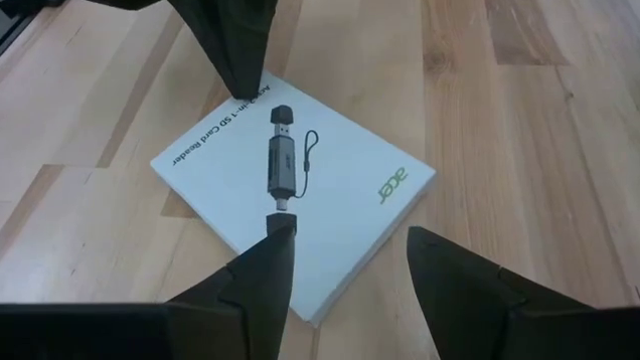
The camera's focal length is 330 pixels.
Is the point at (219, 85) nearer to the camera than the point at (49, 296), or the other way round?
The point at (49, 296), I think.

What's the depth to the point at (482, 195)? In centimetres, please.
About 15.4 centimetres from the camera.

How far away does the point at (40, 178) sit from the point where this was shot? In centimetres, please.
The camera is 18.7 centimetres from the point at (40, 178).

